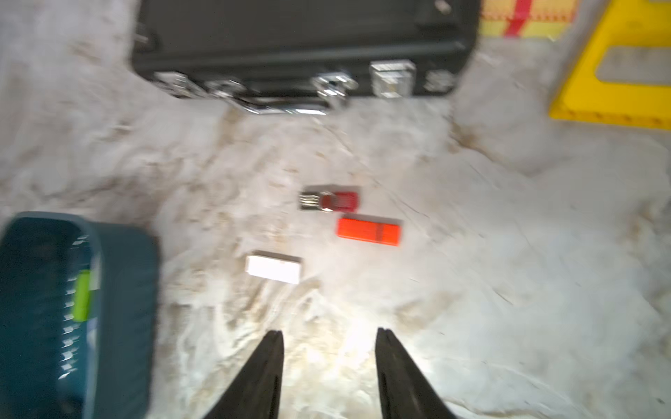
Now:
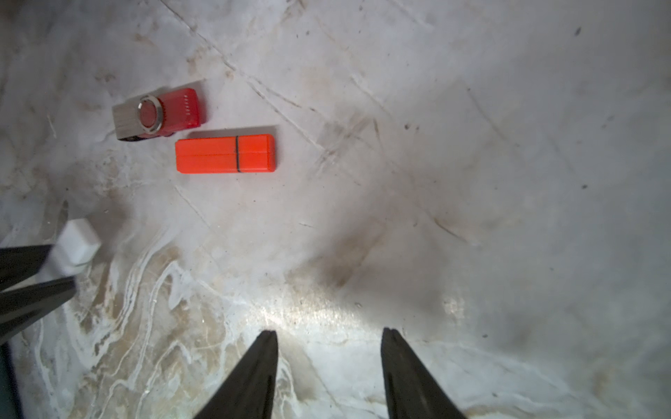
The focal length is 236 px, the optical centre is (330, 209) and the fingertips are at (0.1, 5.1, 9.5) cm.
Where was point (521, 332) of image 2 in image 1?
[543, 363]
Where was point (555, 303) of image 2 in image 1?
[563, 347]
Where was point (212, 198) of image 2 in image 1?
[351, 253]
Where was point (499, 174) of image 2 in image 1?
[532, 269]
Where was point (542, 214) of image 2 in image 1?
[556, 295]
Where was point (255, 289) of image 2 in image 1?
[372, 315]
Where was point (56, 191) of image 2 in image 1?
[234, 229]
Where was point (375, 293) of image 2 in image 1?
[454, 328]
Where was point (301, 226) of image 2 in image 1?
[409, 280]
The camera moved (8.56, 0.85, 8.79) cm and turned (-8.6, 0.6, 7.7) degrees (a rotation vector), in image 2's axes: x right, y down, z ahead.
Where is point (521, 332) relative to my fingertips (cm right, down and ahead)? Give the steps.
Same point in image 1: (543, 363)
Lens distortion: small, but non-square pixels can throw off triangulation
Estimated depth ~ 10.0 cm
Right of the camera ~ 8.1 cm
Down from the camera ~ 4.9 cm
Offset = (right, down, depth) - fingertips = (8.1, 4.9, 10.0) - (0.1, 5.1, 9.5) = (8.0, -0.2, 0.5) cm
Is that point where the fingertips would close? no
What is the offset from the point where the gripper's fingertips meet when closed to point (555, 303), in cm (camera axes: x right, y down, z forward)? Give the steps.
Same point in image 1: (563, 347)
Lens distortion: small, but non-square pixels can throw off triangulation
Estimated depth ~ 9.6 cm
Right of the camera ~ 9.1 cm
Down from the camera ~ 3.6 cm
Offset = (right, down, depth) - fingertips = (9.1, 3.6, 9.6) - (0.1, 5.1, 9.5) = (9.0, -1.5, 0.1) cm
Is that point where the fingertips would close? no
